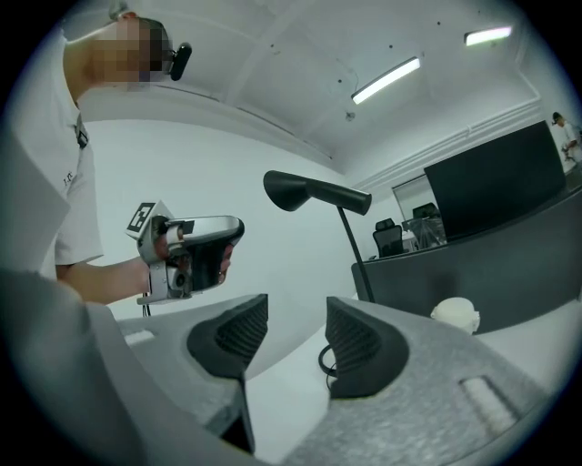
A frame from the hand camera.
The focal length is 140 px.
1. Does pixel (274, 119) fall at a range of less than 0.93m from the camera? Yes or no?
no
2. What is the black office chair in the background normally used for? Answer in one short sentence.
It is used for sitting on, usually at a desk.
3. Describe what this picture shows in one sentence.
A wide-angle view past two dark ridged gripper jaws shows a person in a white shirt holding a handheld device on the left, a black lamp-like object on a thin stem in the middle, and a white-walled room with dark panels and another person far off on the right.
4. depth of the lamp at (305, 192)
Depth: 0.36m.
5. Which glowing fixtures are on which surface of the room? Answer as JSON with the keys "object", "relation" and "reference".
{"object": "strip lights", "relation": "on", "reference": "ceiling"}
6. Estimate, in the real 3D scene, the distance from pixel (306, 257) to the lamp at (305, 192).
Around 1.30m.
7. Is the distance from the camera to pixel (235, 209) greater than the distance to pixel (306, 257)? Yes or no?
no
